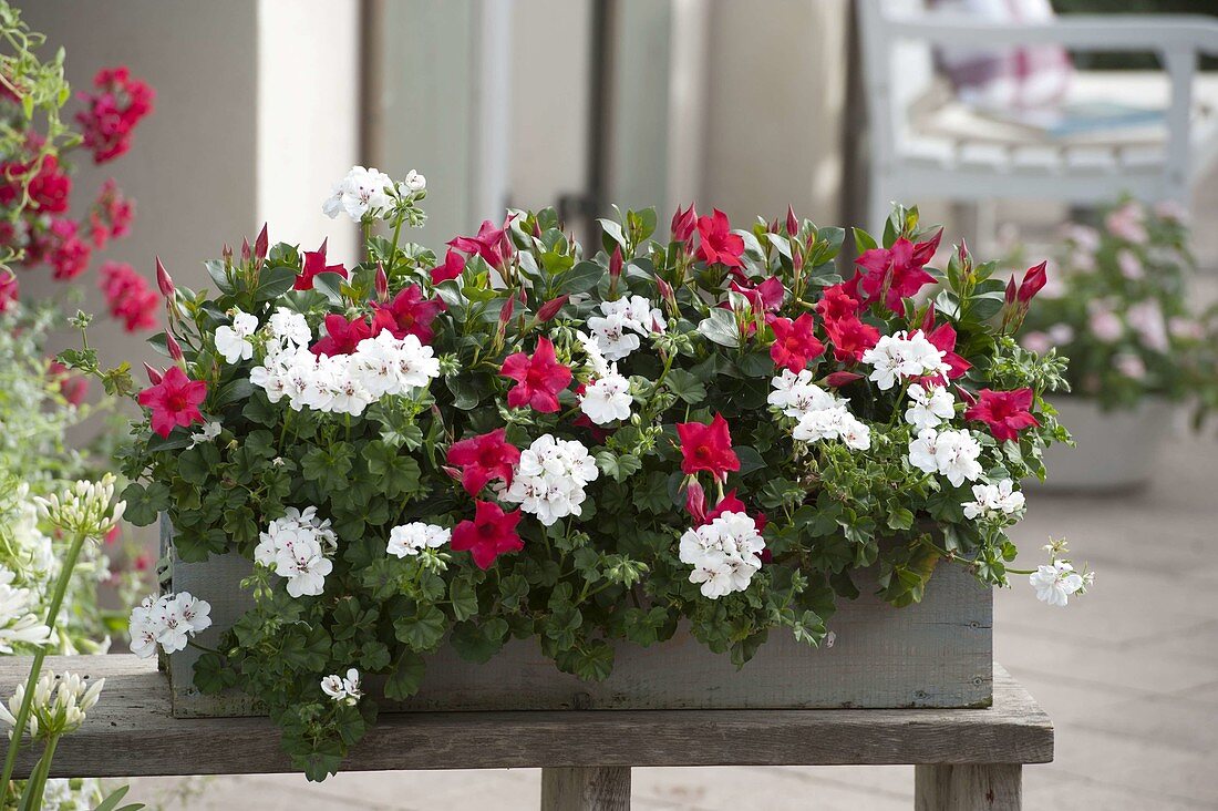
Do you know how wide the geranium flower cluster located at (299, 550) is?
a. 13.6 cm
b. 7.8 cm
b
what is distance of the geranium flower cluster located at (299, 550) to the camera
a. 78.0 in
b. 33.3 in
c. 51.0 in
a
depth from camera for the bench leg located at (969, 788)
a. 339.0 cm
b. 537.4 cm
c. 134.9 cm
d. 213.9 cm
d
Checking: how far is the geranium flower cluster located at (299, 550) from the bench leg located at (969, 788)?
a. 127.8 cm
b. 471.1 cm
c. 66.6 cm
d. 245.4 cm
c
